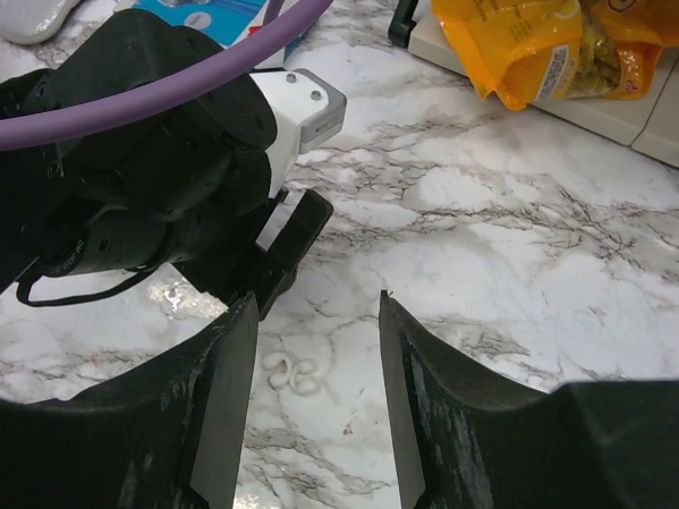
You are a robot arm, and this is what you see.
[request] When you look at this photo, can you tell me which of the two, the point at (x=671, y=305) or the point at (x=508, y=136), is positioned farther away from the camera that took it? Tell me briefly.
[reply] The point at (x=508, y=136), it's more distant.
[request] What's the straight distance from the point at (x=210, y=286) over to the point at (x=631, y=103)? No need to be exact. Tell me briefly.
[reply] It comes to 15 inches.
[request] How far does the point at (x=67, y=236) sit from the point at (x=486, y=302)? No need to be exact. Tell me briefly.
[reply] Roughly 12 inches in a straight line.
[request] what depth is the point at (x=96, y=321) at
No need to be exact. Tell me briefly.
[reply] About 15 inches.
